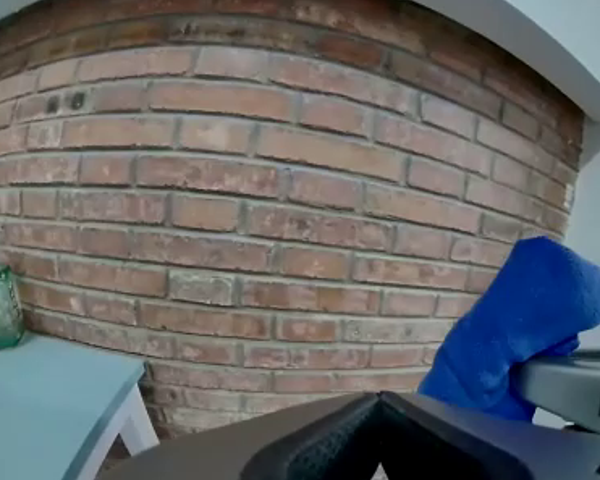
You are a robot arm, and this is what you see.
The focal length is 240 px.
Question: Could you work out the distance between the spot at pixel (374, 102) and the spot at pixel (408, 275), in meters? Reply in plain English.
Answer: A straight line from the spot at pixel (374, 102) to the spot at pixel (408, 275) would be 0.306 m long.

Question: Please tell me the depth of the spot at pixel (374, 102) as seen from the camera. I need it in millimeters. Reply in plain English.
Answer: From the viewpoint of this photo, the spot at pixel (374, 102) is 370 mm away.

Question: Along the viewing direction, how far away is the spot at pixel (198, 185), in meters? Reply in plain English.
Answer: From the lens, the spot at pixel (198, 185) is about 0.390 m away.

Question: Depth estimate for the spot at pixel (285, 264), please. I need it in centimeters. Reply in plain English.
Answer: Relative to the camera, the spot at pixel (285, 264) sits at a depth of 40.4 cm.

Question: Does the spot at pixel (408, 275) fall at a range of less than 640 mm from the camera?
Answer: Yes.

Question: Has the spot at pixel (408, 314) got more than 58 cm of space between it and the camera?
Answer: No.

